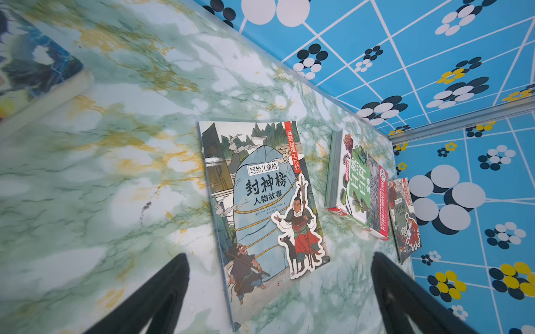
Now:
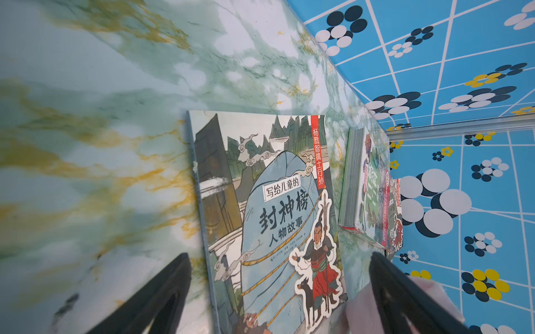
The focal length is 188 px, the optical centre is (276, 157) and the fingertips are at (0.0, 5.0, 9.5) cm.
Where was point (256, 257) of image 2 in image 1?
[244, 210]
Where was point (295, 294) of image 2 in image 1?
[278, 244]
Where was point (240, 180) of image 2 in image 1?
[230, 160]
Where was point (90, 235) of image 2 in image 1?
[155, 177]
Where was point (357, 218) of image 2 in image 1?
[338, 200]
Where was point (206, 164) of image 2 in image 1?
[209, 149]
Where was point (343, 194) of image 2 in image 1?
[328, 183]
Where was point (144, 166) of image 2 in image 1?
[177, 149]
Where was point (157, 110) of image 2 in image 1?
[183, 122]
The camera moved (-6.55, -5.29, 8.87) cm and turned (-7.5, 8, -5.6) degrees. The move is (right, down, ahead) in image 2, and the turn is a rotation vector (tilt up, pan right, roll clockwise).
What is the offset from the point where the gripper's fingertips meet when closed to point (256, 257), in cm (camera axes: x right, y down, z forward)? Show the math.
Match in image 1: (244, 210)
Lens distortion: small
With the camera's turn undone = (244, 210) rotated by (7.5, -8, 5.6) degrees = (213, 181)
Shift in y = 181 − 257 = -76 px
Pixels from centre = 181 − 157 = 24 px
Depth = (focal length × move down − pixels from centre × move ahead) / shift = (188 × (-5.29) − 24 × 8.87) / (-76) = (-994.52 − 212.88) / (-76) = -1207.4 / (-76) = 15.9 cm
Right of the camera ≈ -1.7 cm
Down from the camera ≈ 8.0 cm
From the fingertips = (right, down, depth) − fingertips = (-1.7, 8.0, 15.9) − (0.0, 5.0, 9.5) = (-1.7, 3.0, 6.4) cm
Between the fingers? no
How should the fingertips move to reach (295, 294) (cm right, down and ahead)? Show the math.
Match in image 1: (278, 244)
Lens distortion: small
With the camera's turn undone = (278, 244) rotated by (7.5, -8, 5.6) degrees = (245, 215)
Shift in y = 215 − 294 = -79 px
Pixels from centre = 215 − 157 = 58 px
Depth = (focal length × move down − pixels from centre × move ahead) / shift = (188 × (-5.29) − 58 × 8.87) / (-79) = (-994.52 − 514.46) / (-79) = -1508.98 / (-79) = 19.1 cm
Right of the camera ≈ 1.9 cm
Down from the camera ≈ 13.1 cm
From the fingertips = (right, down, depth) − fingertips = (1.9, 13.1, 19.1) − (0.0, 5.0, 9.5) = (1.9, 8.1, 9.6) cm
Between the fingers? no
